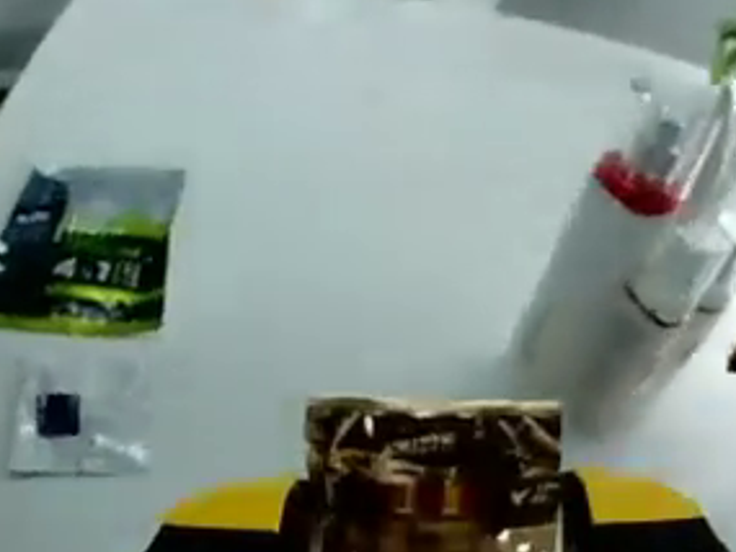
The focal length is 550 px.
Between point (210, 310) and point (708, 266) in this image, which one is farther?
point (210, 310)

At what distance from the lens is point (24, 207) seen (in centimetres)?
31.1

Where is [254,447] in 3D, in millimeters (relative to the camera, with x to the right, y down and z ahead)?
(-51, 76, 231)

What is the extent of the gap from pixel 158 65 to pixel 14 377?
0.425 m

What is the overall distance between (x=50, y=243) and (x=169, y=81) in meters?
0.283

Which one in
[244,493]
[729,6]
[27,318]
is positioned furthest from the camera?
[729,6]

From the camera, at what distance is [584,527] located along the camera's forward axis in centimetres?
8.3

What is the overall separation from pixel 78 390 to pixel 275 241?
15.9cm

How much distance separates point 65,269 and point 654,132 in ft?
1.015

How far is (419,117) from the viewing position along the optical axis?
55.4cm

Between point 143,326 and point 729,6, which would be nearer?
point 143,326

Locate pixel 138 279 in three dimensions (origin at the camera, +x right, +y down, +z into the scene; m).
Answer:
(-0.130, 0.004, 0.291)

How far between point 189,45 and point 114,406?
521mm

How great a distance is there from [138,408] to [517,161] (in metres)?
0.419

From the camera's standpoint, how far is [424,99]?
0.600 metres

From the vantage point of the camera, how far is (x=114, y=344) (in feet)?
0.838

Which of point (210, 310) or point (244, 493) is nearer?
point (244, 493)

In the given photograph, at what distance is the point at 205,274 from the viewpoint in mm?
308

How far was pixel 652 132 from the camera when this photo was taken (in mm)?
203

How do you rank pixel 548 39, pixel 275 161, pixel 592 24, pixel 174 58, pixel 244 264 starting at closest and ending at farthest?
pixel 244 264 < pixel 275 161 < pixel 174 58 < pixel 548 39 < pixel 592 24

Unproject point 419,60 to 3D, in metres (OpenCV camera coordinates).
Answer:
(0.070, -0.301, 0.723)

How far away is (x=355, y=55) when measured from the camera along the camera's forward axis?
685 mm

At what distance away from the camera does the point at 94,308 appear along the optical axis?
0.267 meters
